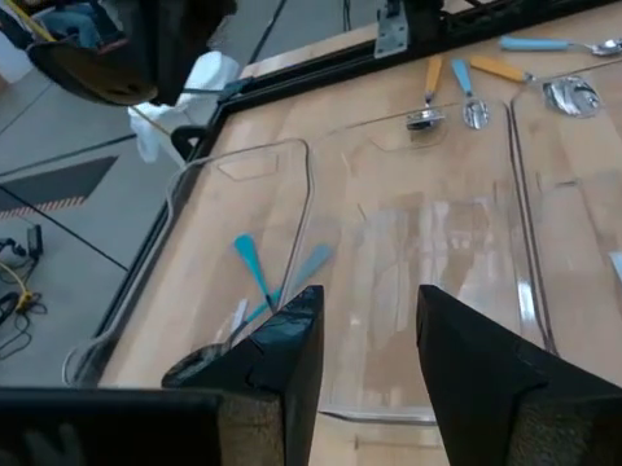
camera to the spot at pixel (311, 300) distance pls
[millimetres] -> about 95 millimetres
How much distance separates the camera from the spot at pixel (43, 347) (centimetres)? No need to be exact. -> about 207 centimetres
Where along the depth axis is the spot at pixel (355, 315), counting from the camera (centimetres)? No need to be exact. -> about 38 centimetres
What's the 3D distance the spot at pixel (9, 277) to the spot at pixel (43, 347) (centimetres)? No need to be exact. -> about 77 centimetres
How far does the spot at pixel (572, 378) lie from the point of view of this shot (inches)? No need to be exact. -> about 2 inches
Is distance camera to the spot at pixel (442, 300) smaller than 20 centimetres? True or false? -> true
